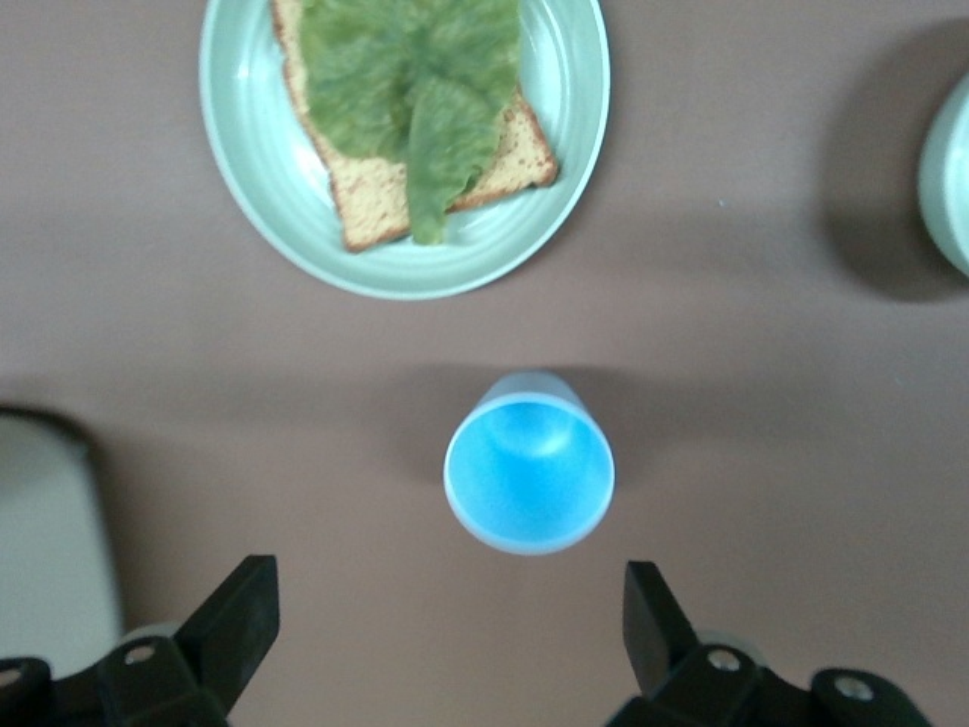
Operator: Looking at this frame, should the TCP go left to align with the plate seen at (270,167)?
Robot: yes
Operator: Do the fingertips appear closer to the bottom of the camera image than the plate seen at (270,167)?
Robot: yes
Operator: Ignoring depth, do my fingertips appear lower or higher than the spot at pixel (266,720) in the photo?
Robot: higher
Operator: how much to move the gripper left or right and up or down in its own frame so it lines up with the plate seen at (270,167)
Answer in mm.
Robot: left: 104 mm, then up: 155 mm
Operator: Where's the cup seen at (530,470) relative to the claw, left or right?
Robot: right
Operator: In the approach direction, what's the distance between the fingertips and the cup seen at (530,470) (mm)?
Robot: 178 mm
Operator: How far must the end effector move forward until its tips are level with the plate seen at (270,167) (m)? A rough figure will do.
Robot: 0.15 m
